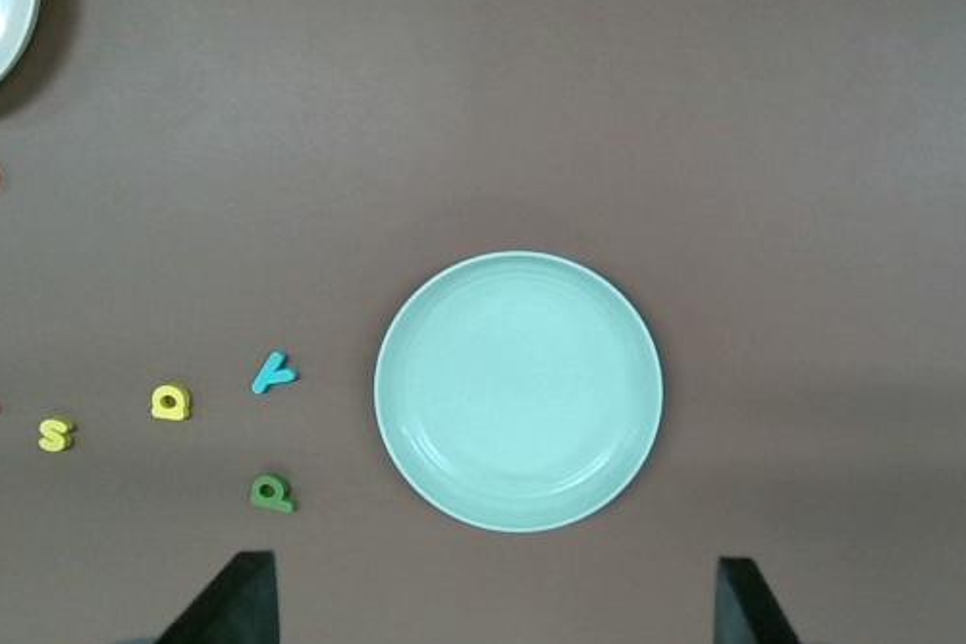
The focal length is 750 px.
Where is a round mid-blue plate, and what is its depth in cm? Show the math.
Position in the image: (519, 376)
Edges: (375, 392), (662, 392)
Span in pixels = 662 - 375 = 287 px
Real span ≈ 19.8 cm
Depth = focal length × real span / span in pixels = 750 × 19.8 / 287 = 51.7 cm
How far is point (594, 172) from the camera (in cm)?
51.7
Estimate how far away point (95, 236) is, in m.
0.53
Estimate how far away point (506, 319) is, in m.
0.53
